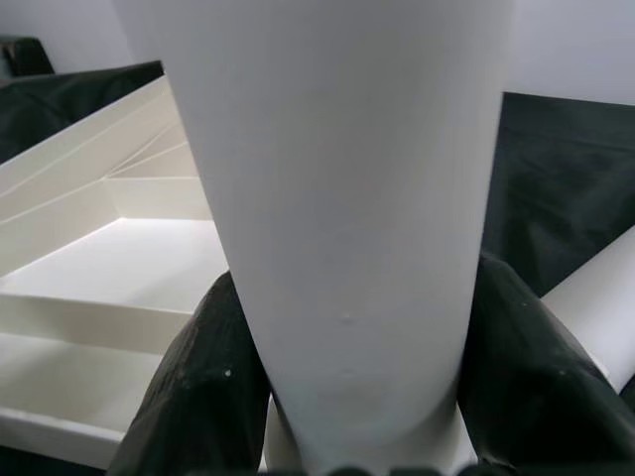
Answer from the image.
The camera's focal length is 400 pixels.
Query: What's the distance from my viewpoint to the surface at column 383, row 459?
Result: About 6.8 cm from the camera.
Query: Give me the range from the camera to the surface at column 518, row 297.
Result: Its depth is about 6.5 cm.
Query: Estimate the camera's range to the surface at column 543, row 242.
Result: The depth is 30.1 cm.
